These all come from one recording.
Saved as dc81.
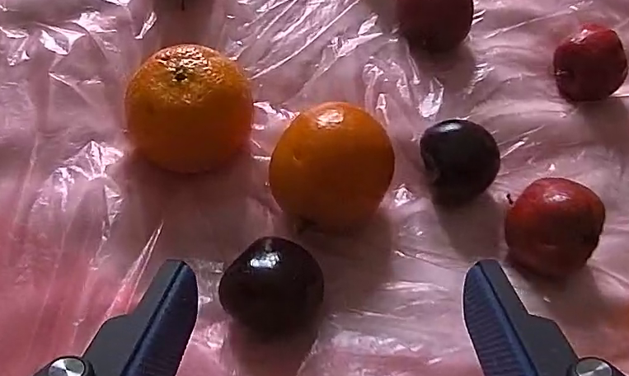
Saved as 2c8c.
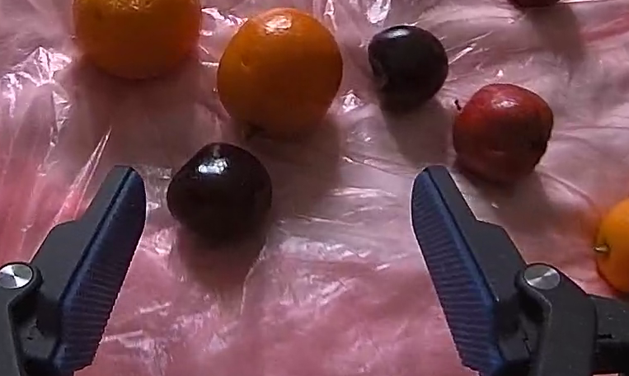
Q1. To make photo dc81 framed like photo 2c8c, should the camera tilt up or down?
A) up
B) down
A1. B) down

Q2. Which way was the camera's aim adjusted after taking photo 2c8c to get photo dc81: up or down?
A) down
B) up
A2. B) up

